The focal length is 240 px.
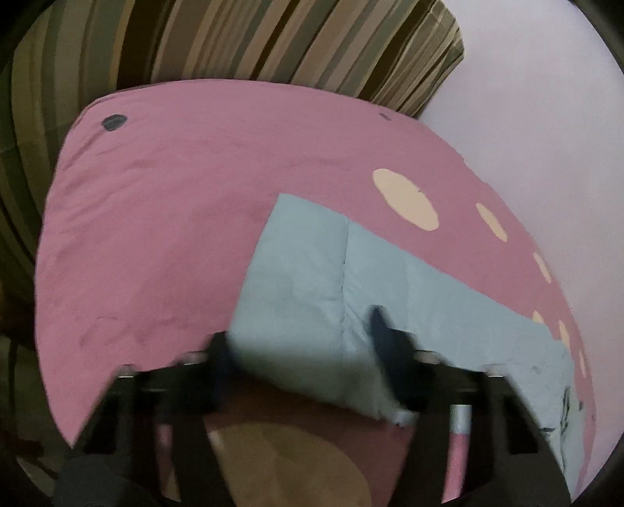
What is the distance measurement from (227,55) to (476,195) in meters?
0.591

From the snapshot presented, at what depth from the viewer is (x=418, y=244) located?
0.746 feet

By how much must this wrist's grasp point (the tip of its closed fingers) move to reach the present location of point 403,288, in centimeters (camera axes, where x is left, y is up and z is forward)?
(-6.2, 1.1, 2.3)

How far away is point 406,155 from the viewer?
381 mm

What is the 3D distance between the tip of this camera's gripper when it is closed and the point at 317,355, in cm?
2.8

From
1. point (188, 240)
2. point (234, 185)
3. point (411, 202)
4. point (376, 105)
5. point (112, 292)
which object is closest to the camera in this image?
point (112, 292)

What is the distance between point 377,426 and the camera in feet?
0.340

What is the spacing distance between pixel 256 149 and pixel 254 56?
28.2 cm

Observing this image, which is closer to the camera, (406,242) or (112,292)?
(112,292)

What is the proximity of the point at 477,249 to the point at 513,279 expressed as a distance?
0.117 m

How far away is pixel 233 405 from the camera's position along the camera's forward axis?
0.088 m

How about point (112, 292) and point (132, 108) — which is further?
point (132, 108)

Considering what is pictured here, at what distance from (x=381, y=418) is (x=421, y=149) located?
1.689 feet

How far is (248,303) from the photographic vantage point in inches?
4.41

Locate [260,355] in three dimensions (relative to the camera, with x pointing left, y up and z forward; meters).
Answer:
(0.023, -0.046, 0.099)

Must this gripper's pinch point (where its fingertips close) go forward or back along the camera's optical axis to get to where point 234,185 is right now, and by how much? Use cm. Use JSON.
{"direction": "forward", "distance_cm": 4.3}

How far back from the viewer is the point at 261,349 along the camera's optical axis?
0.329ft

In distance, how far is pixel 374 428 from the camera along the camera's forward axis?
103mm

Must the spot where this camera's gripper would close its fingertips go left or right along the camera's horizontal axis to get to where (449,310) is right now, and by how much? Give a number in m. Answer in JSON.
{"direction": "right", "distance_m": 0.109}

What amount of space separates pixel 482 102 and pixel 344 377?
2.998 ft

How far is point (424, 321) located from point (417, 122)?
0.780 meters

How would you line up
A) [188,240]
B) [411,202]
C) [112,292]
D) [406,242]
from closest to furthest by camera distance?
[112,292] → [188,240] → [406,242] → [411,202]

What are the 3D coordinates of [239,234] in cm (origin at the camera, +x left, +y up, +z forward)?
(4.5, 1.1, 14.6)

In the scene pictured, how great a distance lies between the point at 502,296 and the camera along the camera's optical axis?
0.252 meters

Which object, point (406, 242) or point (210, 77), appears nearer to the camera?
point (406, 242)

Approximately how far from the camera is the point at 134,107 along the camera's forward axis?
0.195 m

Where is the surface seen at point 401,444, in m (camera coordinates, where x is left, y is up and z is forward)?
(-0.052, -0.111, 0.099)
